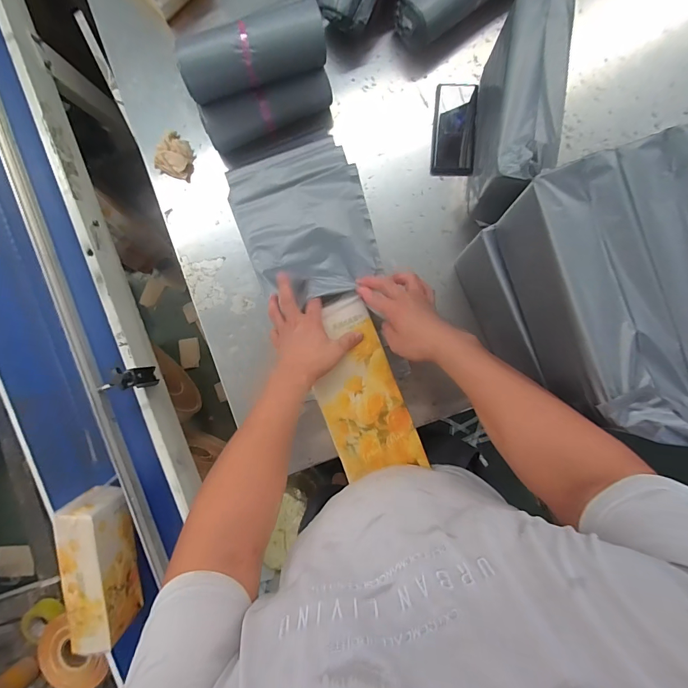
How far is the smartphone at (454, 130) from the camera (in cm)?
67.9
